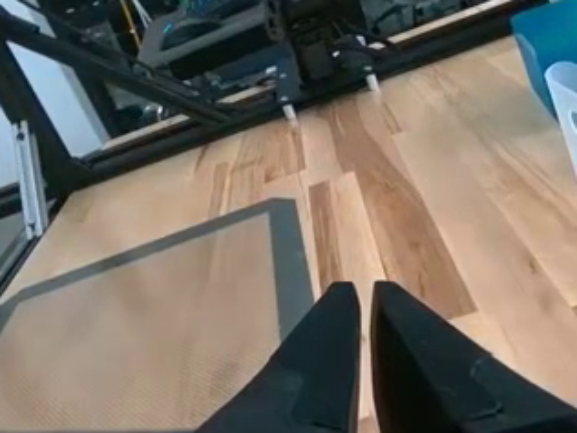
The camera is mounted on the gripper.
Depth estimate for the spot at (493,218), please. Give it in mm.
Roughly 394 mm.

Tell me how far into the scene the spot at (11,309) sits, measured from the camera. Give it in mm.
The camera is 552 mm from the spot at (11,309).

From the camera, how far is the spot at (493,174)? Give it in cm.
That's 44.3 cm.

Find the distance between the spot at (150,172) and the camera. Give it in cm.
Somewhere near 74.8 cm.

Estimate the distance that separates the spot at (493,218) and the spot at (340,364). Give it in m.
It comes to 0.349 m.

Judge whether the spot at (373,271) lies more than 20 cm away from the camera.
yes

